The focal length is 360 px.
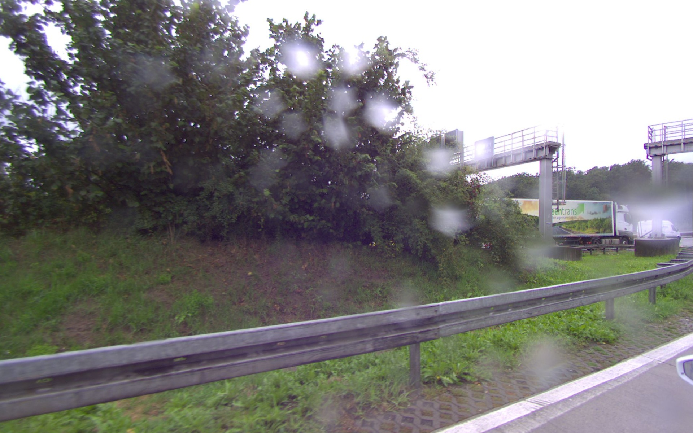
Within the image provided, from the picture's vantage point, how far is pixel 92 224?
6.14 metres

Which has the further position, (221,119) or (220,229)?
(220,229)

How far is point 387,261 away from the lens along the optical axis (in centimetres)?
751

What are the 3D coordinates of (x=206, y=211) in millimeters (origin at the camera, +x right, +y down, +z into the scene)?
(-2421, -123, 6059)

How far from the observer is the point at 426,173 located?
765 cm

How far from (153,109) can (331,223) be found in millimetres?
3842

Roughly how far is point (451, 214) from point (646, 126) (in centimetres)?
2078

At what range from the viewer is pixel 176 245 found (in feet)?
19.9

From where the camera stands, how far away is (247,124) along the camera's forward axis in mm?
6765

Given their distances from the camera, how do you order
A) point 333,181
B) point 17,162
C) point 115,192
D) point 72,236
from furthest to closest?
1. point 333,181
2. point 115,192
3. point 72,236
4. point 17,162

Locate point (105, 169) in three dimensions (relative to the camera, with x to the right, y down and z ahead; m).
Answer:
(-3.93, -0.77, 5.74)

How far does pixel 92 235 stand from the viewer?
18.4ft

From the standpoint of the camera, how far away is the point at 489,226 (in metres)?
9.07

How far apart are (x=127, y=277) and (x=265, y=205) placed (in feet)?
8.01

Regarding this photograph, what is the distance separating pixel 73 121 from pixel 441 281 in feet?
23.3

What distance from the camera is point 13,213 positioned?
5.57 meters

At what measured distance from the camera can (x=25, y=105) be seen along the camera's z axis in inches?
185

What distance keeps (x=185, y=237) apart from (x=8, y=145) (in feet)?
8.48

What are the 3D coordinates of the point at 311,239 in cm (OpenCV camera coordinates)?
(-78, 42, 744)

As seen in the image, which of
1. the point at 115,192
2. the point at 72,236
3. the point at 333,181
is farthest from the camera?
the point at 333,181

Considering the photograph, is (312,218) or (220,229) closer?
(220,229)

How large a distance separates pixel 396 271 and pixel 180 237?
4.15 m

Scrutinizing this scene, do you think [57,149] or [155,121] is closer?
[57,149]
